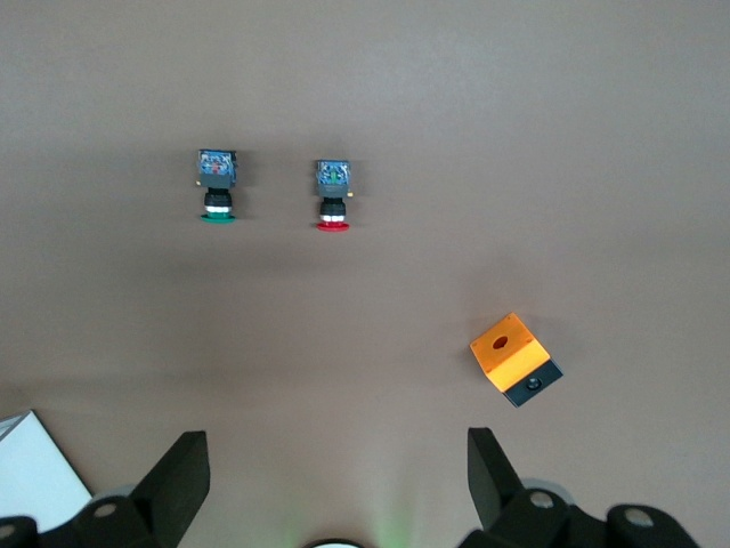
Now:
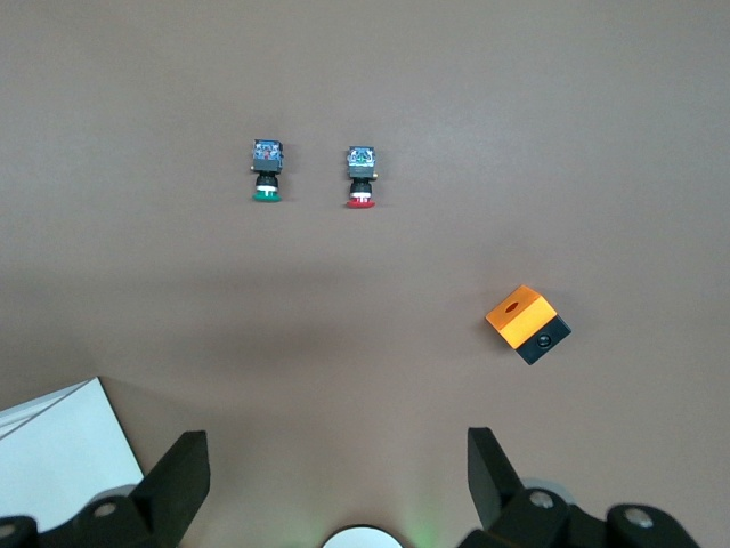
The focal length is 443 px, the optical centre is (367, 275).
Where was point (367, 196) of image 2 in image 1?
[341, 220]
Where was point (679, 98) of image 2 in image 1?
[710, 108]
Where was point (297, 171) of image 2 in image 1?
[254, 184]
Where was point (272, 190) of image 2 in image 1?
[224, 211]
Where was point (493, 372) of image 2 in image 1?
[474, 400]
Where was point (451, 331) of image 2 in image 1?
[431, 360]
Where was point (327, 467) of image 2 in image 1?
[297, 490]
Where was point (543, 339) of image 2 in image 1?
[533, 382]
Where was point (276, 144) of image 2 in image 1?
[227, 155]
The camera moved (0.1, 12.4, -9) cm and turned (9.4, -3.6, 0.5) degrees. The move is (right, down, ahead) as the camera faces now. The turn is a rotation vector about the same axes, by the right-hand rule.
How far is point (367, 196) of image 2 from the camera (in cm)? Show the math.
In image 1: (341, 220)
Lens distortion: small
With the camera's turn undone = (341, 220) rotated by (-9.4, 3.6, -0.5) degrees = (369, 293)
Parallax in y = 293 − 196 = 97 px
Pixels from centre = 293 − 275 = 18 px
Depth = (focal length × move down − pixels from centre × move ahead) ÷ parallax = (443 × 12.4 − 18 × (-9)) ÷ 97 = (5493.2 − (-162)) ÷ 97 = 5655.2 ÷ 97 = 58.3 cm
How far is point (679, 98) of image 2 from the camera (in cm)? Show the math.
In image 1: (710, 108)
Lens distortion: small
With the camera's turn undone = (710, 108) rotated by (-9.4, 3.6, -0.5) degrees = (737, 178)
Parallax in y = 178 − 98 = 80 px
Pixels from centre = 178 − 275 = -97 px
Depth = (focal length × move down − pixels from centre × move ahead) ÷ parallax = (443 × 12.4 − (-97) × (-9)) ÷ 80 = (5493.2 − 873) ÷ 80 = 4620.2 ÷ 80 = 57.8 cm
